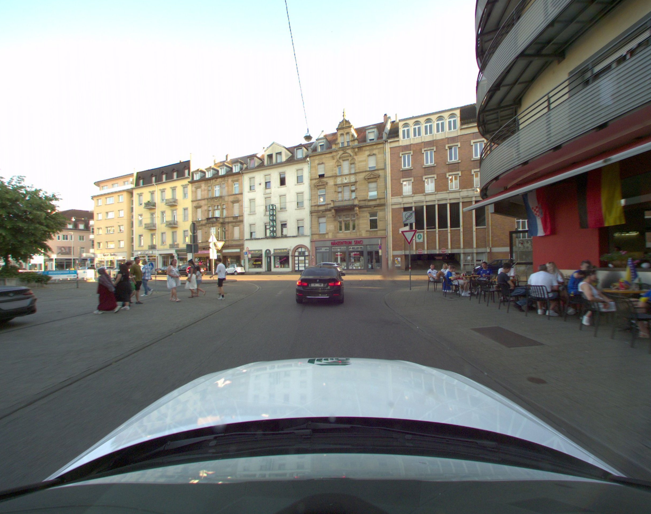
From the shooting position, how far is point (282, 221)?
1522 inches

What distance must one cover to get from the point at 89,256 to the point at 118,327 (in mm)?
67555

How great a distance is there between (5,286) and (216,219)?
1472 inches

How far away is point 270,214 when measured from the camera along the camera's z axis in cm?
3816

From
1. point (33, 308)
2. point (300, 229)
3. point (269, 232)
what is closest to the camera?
point (33, 308)

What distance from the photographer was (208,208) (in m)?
44.1

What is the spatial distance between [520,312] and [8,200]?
25937 millimetres

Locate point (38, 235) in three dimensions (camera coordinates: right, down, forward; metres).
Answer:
(-17.95, -1.35, 16.16)

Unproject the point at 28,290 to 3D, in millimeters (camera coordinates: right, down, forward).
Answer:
(-7843, 884, 6811)

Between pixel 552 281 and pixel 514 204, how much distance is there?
6224mm

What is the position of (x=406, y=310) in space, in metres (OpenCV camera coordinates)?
(2.54, 1.66, 8.11)

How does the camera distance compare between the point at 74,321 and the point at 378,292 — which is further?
the point at 378,292

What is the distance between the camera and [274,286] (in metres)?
17.1

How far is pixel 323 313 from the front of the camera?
7880mm

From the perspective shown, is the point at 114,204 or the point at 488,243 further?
the point at 114,204

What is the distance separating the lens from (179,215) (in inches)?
1844

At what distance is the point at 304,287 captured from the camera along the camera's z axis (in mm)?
8860

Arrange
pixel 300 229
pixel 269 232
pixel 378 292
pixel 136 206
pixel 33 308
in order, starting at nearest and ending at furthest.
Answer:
pixel 33 308 < pixel 378 292 < pixel 269 232 < pixel 300 229 < pixel 136 206

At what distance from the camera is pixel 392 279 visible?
19694 mm

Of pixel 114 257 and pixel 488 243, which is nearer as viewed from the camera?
pixel 488 243

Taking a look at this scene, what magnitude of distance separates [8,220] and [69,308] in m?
11.9

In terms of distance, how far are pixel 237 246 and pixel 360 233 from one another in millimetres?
20274

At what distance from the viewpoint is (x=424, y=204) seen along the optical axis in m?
31.2
